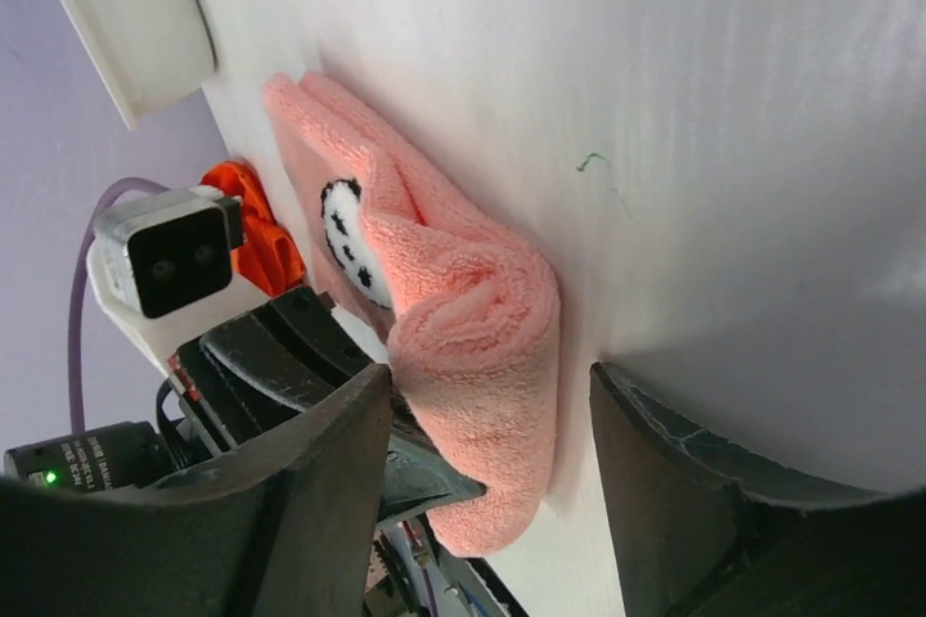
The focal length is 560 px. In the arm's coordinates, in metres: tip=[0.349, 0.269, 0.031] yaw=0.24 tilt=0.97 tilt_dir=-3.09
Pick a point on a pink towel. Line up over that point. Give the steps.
Pink towel: at (473, 292)
Going straight down, the gripper lands at: (490, 373)
Error right in the image ≈ -0.018 m
Error up in the image ≈ 0.014 m
Image right, in the arm's axes = (cos(yaw), sin(yaw)) = (cos(0.24), sin(0.24)) = (0.971, 0.238)
Image up, in the arm's axes = (-sin(yaw), cos(yaw)) = (-0.238, 0.971)
Move = error right × image right + error up × image up = -0.018 × (0.971, 0.238) + 0.014 × (-0.238, 0.971) = (-0.021, 0.009) m
Target = tip + move = (0.349, 0.269) + (-0.021, 0.009) = (0.328, 0.278) m
Length of the move = √((-0.021)² + 0.009²) = 0.023 m
Lined up to begin with (within 0.02 m)? 0.023 ≥ 0.02, so no
